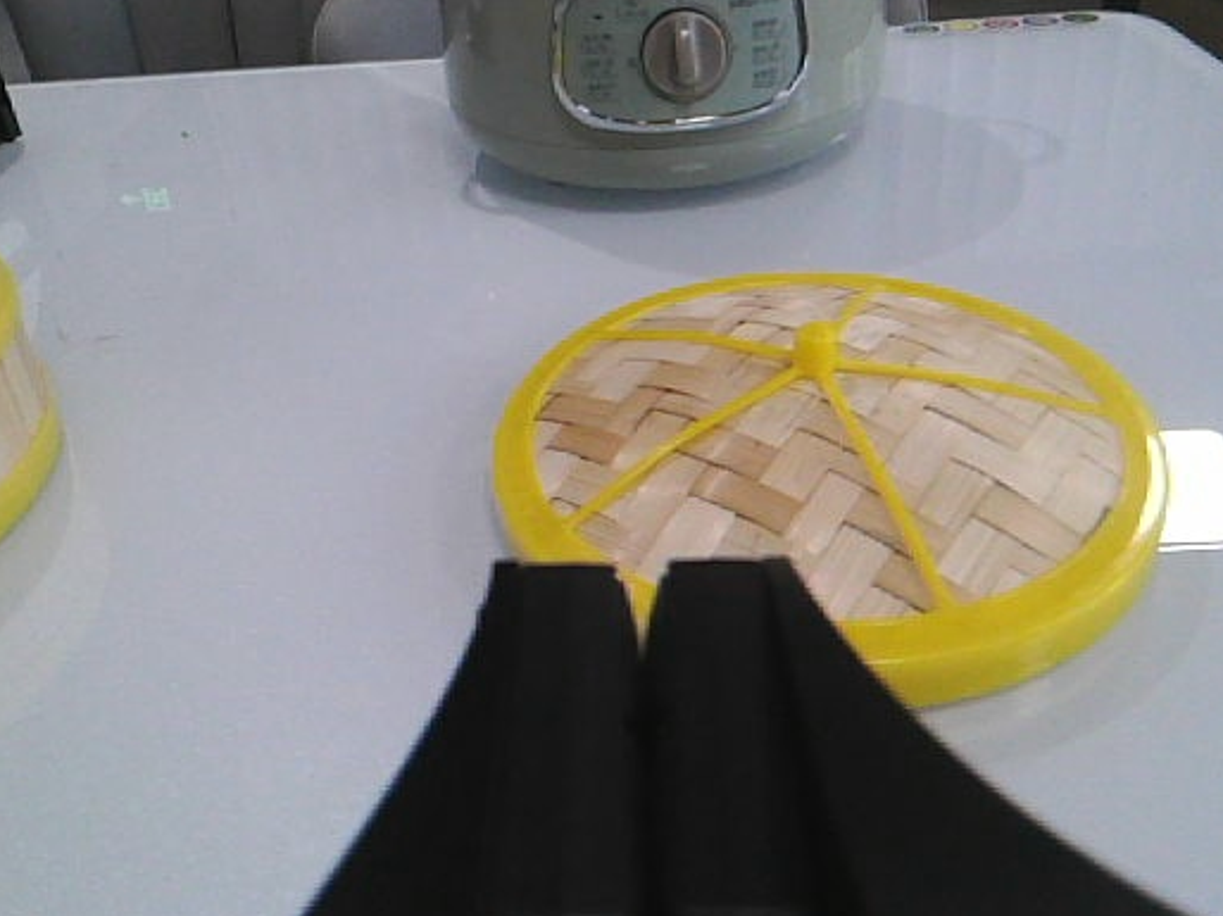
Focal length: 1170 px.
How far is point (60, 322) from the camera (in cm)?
53.5
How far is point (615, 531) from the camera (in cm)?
34.8
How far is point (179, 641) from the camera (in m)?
0.35
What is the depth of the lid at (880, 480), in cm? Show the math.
True size ≈ 21.4 cm
Edges: (536, 369), (1148, 566)
Size in the image = √((1148 - 536)² + (566 - 369)²) = 643 px
Depth = focal length · true size / size in the image = 1170 · 21.4 / 643 = 38.9 cm
